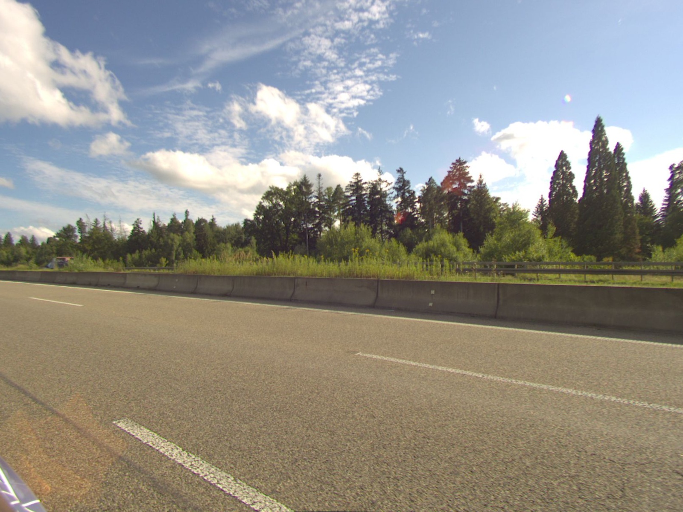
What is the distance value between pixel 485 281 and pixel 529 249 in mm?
30344

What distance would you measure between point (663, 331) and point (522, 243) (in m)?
31.0

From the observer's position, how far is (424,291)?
11463 mm

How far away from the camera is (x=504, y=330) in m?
8.36

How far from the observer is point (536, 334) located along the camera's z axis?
8.09 m

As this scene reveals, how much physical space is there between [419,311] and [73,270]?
28.7m

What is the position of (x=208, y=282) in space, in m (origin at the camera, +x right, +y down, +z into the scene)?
(-5.67, 1.10, 18.07)

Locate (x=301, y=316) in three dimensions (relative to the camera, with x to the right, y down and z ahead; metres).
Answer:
(-1.03, 1.51, 11.02)

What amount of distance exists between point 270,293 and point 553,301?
9.33 meters

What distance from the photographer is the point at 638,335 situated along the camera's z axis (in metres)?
7.88

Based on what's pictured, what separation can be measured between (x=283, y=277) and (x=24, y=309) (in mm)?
8492

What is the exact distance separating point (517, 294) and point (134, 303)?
1275 centimetres

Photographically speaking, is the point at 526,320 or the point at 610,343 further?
the point at 526,320

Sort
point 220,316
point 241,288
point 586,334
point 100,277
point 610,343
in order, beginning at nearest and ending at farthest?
point 610,343 < point 586,334 < point 220,316 < point 241,288 < point 100,277

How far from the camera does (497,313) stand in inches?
394

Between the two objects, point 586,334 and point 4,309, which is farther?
point 4,309

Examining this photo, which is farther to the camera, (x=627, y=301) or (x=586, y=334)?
(x=627, y=301)

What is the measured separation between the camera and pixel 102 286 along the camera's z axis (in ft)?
81.3

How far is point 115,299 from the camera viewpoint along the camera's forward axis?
17016 millimetres

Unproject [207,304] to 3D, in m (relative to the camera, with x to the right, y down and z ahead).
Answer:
(-4.56, 1.61, 14.40)

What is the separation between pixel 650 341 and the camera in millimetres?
7355

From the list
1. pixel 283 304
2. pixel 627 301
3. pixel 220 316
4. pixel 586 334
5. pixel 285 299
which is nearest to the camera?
pixel 586 334

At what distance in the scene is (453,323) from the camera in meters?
9.47
